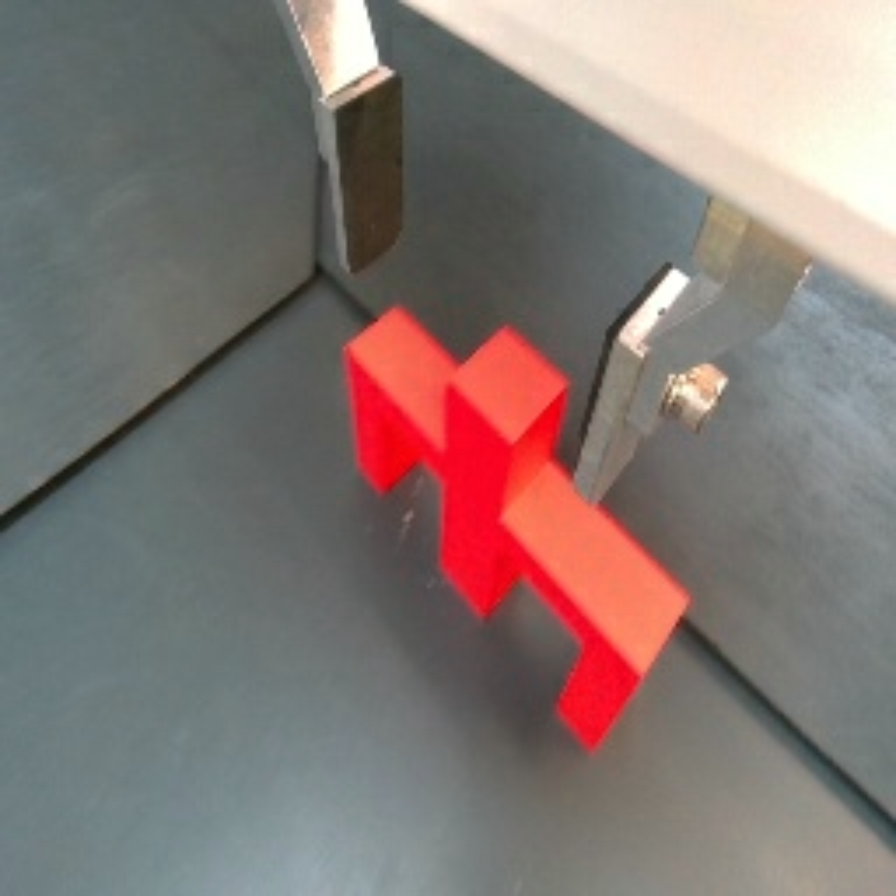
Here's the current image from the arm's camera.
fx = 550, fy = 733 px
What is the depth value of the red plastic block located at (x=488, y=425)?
18.5 cm.
